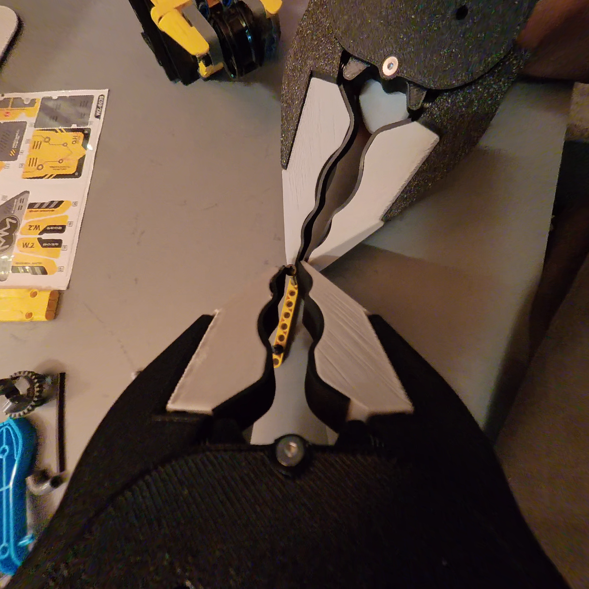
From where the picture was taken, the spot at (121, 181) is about 21.1 cm away.
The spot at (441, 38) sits 9.1 cm from the camera.
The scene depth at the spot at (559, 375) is 12.3 cm.
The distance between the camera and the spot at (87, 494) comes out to 4.9 cm.
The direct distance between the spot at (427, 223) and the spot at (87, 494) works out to 21.8 cm.
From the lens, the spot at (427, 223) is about 18.7 cm away.
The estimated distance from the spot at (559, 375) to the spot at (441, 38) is 15.9 cm.
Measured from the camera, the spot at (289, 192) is 13.7 cm away.
